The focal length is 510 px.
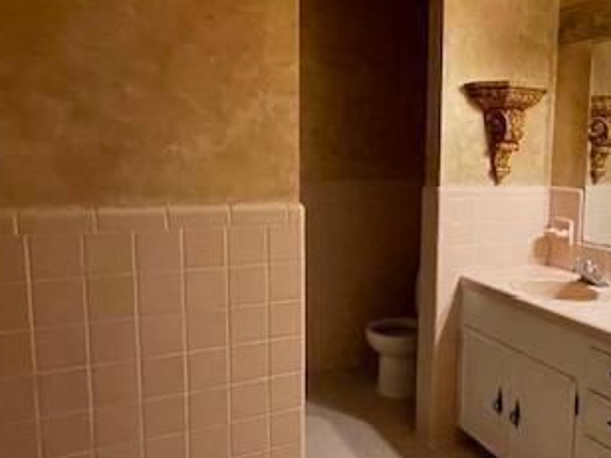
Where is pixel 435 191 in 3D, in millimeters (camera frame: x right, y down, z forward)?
(579, -165, 2136)

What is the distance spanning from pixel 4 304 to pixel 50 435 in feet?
1.05

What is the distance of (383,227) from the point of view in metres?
3.23

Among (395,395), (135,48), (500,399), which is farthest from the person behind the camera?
(395,395)

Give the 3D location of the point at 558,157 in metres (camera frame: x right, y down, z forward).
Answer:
(1.19, -0.33, 2.20)

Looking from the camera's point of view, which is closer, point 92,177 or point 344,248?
point 92,177

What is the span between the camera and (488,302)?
203cm

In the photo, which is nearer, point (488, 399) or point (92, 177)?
point (92, 177)

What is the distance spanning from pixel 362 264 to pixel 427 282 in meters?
0.99

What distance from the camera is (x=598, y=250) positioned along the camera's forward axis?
2.03 m

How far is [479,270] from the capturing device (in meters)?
2.21

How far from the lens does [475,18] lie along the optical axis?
2055 millimetres

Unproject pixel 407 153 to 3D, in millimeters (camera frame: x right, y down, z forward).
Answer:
(689, -493, 3227)

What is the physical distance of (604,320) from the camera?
152 centimetres

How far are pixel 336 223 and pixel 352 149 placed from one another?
0.46 m

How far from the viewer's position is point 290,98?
134 cm

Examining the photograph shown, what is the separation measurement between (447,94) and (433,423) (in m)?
1.48

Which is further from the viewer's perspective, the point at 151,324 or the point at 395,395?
the point at 395,395

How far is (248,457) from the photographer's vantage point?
4.68 feet

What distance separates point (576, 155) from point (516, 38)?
590 mm

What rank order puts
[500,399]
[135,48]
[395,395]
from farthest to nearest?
1. [395,395]
2. [500,399]
3. [135,48]

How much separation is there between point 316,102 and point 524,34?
49.4 inches

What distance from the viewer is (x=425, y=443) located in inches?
91.0
